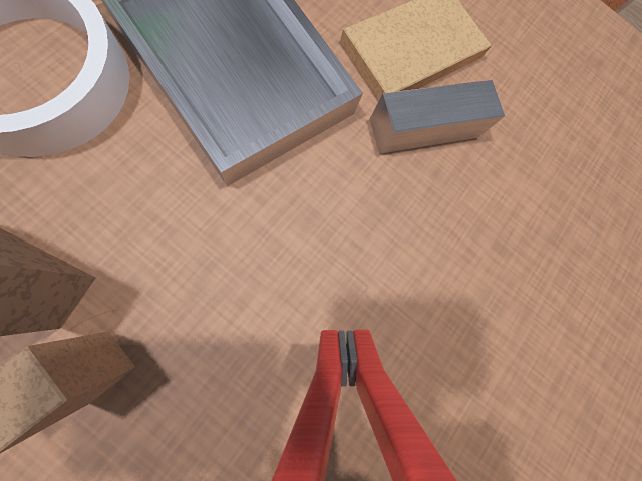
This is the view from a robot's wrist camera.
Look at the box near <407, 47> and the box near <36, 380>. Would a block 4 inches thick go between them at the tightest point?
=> yep
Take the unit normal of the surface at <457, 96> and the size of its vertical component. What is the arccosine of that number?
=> about 0 degrees
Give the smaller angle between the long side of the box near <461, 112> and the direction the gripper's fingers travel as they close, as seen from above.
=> about 13 degrees
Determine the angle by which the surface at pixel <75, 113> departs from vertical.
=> about 0 degrees
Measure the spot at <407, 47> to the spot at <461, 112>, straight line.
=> about 2 inches
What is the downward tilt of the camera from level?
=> about 76 degrees
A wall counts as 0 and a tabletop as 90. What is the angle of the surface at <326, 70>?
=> about 1 degree
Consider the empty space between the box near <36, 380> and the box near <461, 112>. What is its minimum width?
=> about 7 inches
